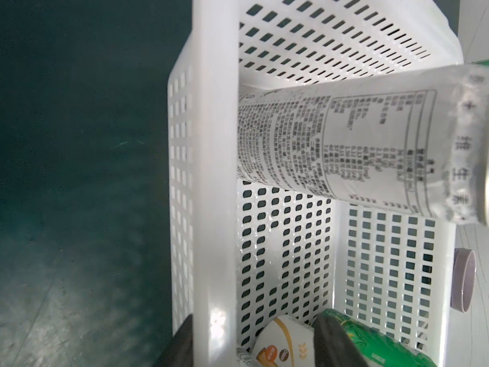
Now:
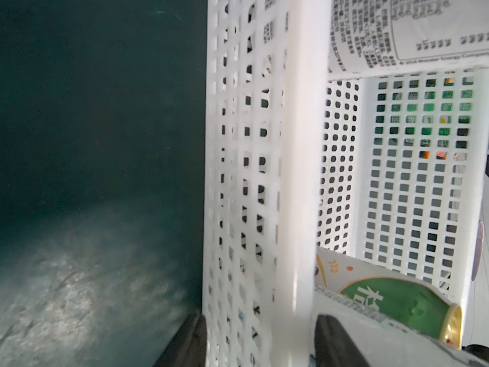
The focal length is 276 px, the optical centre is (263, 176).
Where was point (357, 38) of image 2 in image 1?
[299, 176]
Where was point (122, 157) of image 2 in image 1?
[90, 280]
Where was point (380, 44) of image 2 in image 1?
[320, 186]
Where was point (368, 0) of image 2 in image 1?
[305, 151]
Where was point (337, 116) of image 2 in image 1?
hidden
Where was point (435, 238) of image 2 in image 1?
[410, 300]
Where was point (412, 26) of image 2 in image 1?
[342, 183]
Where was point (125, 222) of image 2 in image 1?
[94, 337]
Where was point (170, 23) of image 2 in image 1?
[134, 149]
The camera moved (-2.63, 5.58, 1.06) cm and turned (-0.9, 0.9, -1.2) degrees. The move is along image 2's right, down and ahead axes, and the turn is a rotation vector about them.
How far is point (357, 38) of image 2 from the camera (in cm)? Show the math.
Same point in image 1: (299, 176)
Lens distortion: small, but non-square pixels can throw off triangulation
Estimated depth ≈ 12.2 cm
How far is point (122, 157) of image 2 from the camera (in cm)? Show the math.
Same point in image 1: (90, 280)
Lens distortion: small, but non-square pixels can throw off triangulation
Estimated depth ≈ 13.4 cm
